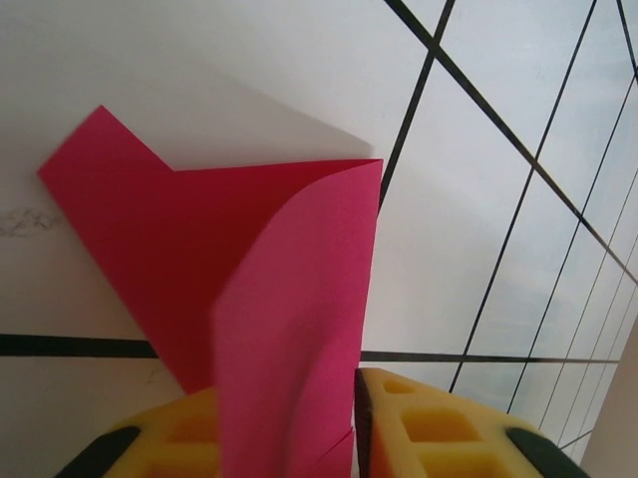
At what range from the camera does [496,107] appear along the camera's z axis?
5.97 inches

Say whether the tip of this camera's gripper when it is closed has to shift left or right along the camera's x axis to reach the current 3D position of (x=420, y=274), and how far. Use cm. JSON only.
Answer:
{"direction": "right", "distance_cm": 3.7}

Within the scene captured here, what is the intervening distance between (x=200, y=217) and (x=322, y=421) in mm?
72

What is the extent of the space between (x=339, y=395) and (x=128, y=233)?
79mm

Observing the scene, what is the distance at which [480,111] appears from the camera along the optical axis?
0.476 feet

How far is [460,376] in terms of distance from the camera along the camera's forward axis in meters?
0.196

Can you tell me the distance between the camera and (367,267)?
117 millimetres

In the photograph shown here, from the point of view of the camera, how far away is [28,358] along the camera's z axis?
2.74 inches

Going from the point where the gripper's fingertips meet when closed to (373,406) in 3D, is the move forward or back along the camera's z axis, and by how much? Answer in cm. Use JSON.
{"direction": "back", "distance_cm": 2.3}

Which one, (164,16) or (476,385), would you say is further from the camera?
(476,385)

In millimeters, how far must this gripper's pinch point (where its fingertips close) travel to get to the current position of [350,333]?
24

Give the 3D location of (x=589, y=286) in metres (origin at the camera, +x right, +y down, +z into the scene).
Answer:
(0.224, 0.037, 0.321)

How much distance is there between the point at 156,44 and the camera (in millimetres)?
70

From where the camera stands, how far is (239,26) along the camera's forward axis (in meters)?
0.079

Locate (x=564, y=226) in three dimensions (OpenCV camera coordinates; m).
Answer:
(0.152, -0.009, 0.240)

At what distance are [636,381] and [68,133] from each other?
72.5 centimetres

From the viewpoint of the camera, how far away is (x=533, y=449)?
5.8 centimetres

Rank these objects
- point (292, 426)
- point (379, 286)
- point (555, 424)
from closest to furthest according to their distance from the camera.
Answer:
point (292, 426) < point (379, 286) < point (555, 424)

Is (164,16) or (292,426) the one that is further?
(292,426)

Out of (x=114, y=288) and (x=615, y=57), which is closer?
(x=114, y=288)

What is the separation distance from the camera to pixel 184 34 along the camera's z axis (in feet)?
0.239

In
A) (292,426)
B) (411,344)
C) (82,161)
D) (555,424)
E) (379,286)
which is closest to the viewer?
(82,161)

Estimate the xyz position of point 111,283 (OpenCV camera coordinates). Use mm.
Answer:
(-39, 8, 74)

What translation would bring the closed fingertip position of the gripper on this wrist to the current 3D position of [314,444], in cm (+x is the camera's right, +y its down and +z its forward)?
(-0.2, 2.3, 1.6)

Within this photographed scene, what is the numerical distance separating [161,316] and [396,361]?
0.340ft

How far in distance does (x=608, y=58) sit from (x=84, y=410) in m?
0.284

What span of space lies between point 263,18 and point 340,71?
0.079 ft
